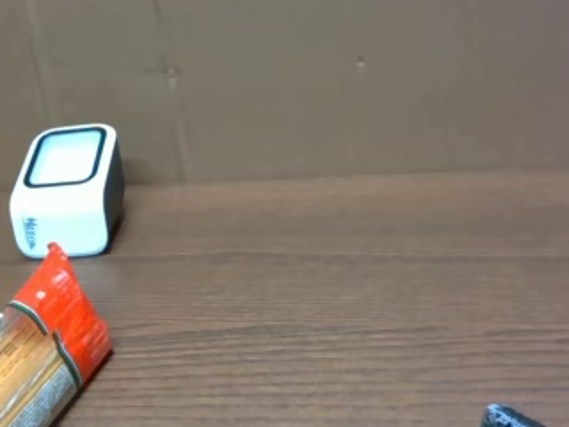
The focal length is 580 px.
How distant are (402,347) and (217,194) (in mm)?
295

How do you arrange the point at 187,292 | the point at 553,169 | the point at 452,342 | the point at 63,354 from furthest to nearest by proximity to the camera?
the point at 553,169 > the point at 187,292 > the point at 452,342 > the point at 63,354

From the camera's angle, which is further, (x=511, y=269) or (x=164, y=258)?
(x=164, y=258)

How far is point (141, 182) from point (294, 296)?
0.985ft

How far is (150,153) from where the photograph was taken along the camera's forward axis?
2.124ft

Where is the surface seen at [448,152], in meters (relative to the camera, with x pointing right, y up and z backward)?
(0.164, 0.062, -0.624)

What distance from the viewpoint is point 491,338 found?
0.389 m

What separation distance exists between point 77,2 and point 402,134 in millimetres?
364

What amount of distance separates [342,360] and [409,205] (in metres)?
0.228

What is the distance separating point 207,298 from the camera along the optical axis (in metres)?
0.444

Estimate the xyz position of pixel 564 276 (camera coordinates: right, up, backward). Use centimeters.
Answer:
(19.8, -4.6, -44.8)

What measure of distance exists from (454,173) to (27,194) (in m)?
0.423

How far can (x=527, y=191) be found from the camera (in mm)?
576

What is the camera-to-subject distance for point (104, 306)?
44.0 centimetres

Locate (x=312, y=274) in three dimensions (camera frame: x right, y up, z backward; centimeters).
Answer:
(2.0, -4.9, -46.9)

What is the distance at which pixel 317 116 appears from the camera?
0.616 metres

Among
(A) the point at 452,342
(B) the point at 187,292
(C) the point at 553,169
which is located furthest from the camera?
(C) the point at 553,169

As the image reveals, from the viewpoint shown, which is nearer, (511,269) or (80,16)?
(511,269)

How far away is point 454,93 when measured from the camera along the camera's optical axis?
59.7 centimetres

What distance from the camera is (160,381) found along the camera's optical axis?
362 millimetres

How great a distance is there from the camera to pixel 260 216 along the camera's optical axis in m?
0.566

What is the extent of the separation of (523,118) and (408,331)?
0.999 ft
